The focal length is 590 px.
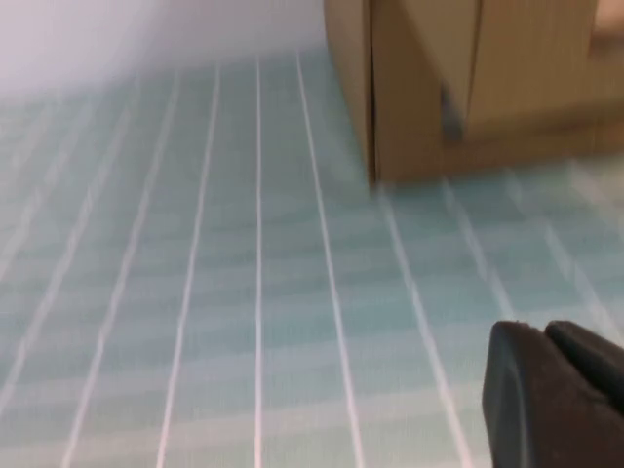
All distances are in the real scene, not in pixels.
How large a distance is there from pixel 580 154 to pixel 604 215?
69 millimetres

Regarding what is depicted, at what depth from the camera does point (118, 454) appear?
291 mm

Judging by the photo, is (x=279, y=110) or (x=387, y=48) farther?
(x=279, y=110)

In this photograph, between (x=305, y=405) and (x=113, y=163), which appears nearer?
(x=305, y=405)

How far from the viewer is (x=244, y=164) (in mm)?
509

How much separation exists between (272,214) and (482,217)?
5.94 inches

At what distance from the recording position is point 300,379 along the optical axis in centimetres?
31.5

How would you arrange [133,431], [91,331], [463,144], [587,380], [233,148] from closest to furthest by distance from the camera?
[587,380], [133,431], [91,331], [463,144], [233,148]

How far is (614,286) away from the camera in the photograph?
345 mm

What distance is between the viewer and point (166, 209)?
466 mm

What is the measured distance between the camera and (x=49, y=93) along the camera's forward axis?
705mm

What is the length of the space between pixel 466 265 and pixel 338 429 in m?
0.14

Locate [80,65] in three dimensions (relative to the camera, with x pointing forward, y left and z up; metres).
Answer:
(0.693, 0.262, 0.205)

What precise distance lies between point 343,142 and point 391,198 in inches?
3.97

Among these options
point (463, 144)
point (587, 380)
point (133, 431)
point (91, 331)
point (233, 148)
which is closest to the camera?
point (587, 380)

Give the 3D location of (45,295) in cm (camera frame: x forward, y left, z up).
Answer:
(39.6, 17.3, -3.6)

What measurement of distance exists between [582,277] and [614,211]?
75 mm

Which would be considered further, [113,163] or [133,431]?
[113,163]

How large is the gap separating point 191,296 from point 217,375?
7.1 centimetres

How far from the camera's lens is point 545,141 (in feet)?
1.43

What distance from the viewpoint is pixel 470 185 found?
0.44 metres

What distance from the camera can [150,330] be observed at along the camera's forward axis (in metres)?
0.36

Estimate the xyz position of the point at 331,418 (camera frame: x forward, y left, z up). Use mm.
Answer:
(294, -13, -88)
